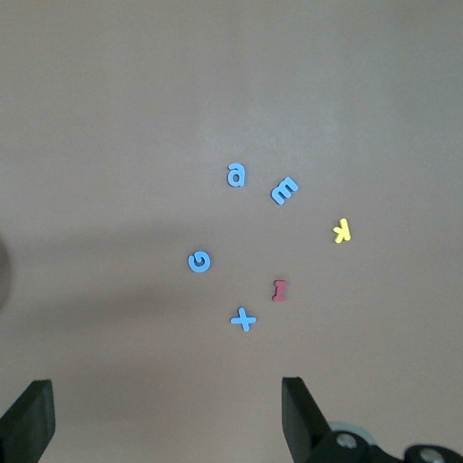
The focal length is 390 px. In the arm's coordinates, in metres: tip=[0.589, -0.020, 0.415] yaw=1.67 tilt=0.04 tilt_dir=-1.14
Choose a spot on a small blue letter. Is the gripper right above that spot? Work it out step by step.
Small blue letter: pixel (237, 171)
Where the gripper would land: (194, 246)
Gap right in the picture ≈ 0.062 m
Gap up in the picture ≈ 0.109 m
Picture right, in the arm's axes = (cos(yaw), sin(yaw)) = (cos(1.67), sin(1.67)) = (-0.099, 0.995)
Picture up, in the arm's axes = (-sin(yaw), cos(yaw)) = (-0.995, -0.099)
Move = gap right × picture right + gap up × picture up = 0.062 × (-0.099, 0.995) + 0.109 × (-0.995, -0.099) = (-0.115, 0.051) m
Goal = tip + move = (0.589, -0.020) + (-0.115, 0.051) = (0.474, 0.031) m
Distance to move = √((-0.115)² + 0.051²) = 0.126 m
Lined up (within 0.02 m)? 0.126 ≥ 0.02, so no
